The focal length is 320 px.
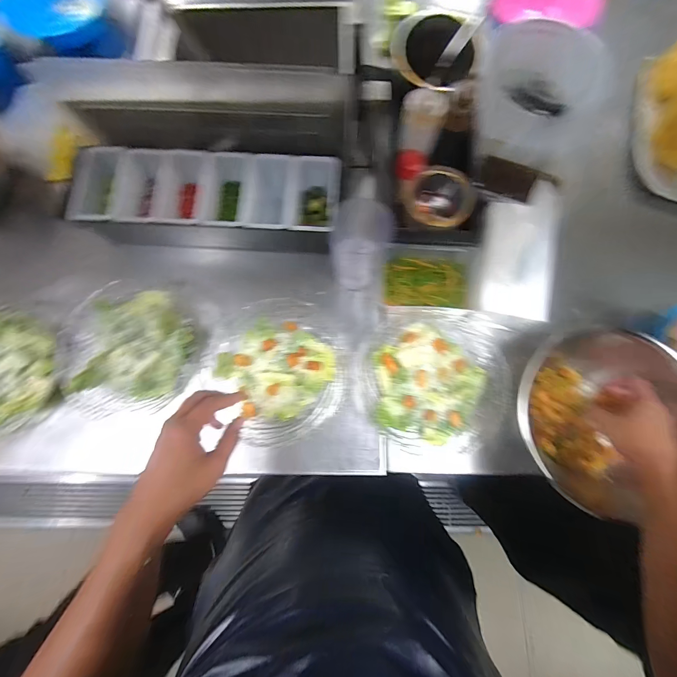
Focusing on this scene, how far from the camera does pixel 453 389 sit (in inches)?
20.60

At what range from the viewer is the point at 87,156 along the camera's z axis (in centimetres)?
55.5

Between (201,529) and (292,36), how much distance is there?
5.359 ft

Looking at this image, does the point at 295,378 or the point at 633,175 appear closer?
the point at 295,378

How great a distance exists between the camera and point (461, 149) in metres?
0.583

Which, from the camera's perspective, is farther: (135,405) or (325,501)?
(325,501)

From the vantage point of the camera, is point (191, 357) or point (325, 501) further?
point (325, 501)

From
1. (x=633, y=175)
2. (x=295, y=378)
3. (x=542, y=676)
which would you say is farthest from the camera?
(x=542, y=676)

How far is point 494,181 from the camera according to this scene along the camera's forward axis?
2.065ft

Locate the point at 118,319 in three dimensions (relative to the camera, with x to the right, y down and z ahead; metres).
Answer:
(-0.370, -0.032, 0.532)

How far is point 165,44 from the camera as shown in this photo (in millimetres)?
738

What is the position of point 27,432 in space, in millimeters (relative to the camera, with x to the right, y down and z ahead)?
(-543, 165, 553)

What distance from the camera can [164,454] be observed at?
0.338 meters

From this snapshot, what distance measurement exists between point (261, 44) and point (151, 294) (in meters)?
0.731

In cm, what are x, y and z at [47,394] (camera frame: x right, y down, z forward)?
(-49.1, 9.5, 53.5)

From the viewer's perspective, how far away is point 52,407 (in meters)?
0.556

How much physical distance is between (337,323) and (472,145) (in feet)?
1.312

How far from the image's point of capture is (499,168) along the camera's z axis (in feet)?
2.015

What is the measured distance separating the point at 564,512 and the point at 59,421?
0.962 m

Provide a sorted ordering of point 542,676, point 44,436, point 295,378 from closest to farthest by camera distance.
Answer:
point 295,378, point 44,436, point 542,676

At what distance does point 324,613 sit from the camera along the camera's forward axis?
0.304m

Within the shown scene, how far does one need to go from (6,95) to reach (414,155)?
83.9 cm

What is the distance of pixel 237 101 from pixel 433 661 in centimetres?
76.9
